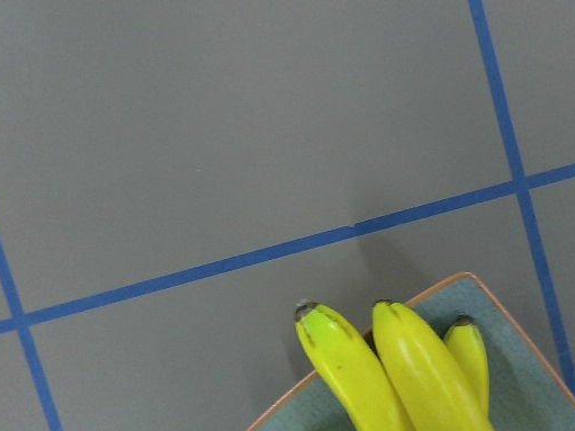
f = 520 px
Prompt: Find the distance between the point at (546, 383) and the camera.
Response: Approximately 13.9 in.

Prompt: Is the separation between the point at (311, 283) and the camera under 9.2 in? (yes/no)
Response: no

Prompt: What depth would a depth sensor at the camera report for the point at (293, 198)?
Response: 16.0 in from the camera.

Prompt: i need the depth for the point at (194, 388)
Response: Depth: 16.6 in.

